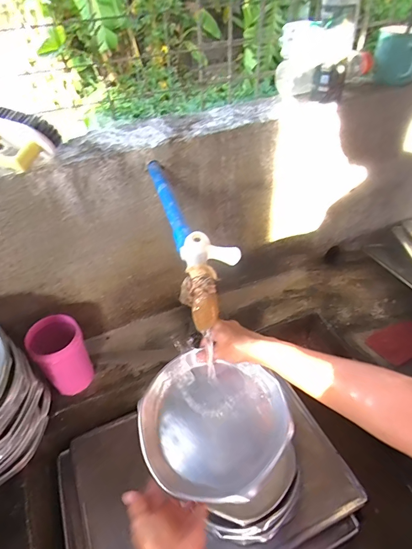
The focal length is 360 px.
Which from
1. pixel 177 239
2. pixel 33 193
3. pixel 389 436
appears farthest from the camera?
pixel 33 193

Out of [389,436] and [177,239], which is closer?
[389,436]

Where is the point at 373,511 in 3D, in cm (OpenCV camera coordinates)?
(27.3, 38.6, 58.0)

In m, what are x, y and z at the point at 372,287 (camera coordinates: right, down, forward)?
(0.389, 0.031, 0.829)

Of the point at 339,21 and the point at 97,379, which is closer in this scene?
the point at 339,21

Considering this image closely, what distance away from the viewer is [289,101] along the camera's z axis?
656 millimetres

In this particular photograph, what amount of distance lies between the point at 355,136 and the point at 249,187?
267 mm

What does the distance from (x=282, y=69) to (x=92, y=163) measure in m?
0.386

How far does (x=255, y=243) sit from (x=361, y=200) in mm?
272

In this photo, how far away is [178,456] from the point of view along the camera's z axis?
482 mm

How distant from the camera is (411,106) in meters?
0.704

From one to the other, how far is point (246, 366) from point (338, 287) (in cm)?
41.4

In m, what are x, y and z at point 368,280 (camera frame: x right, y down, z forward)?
(0.386, 0.015, 0.846)

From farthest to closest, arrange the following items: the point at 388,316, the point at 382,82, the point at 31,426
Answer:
the point at 388,316
the point at 382,82
the point at 31,426

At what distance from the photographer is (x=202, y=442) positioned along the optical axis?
0.487m

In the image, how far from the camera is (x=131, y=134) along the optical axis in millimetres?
570

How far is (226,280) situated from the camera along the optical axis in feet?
2.648

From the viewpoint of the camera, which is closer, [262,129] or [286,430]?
[286,430]

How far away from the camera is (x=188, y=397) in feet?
1.728

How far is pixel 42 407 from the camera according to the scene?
24.45 inches

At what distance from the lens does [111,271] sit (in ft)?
2.216

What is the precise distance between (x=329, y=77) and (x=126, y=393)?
0.655 m

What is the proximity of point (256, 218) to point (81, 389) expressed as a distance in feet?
1.577
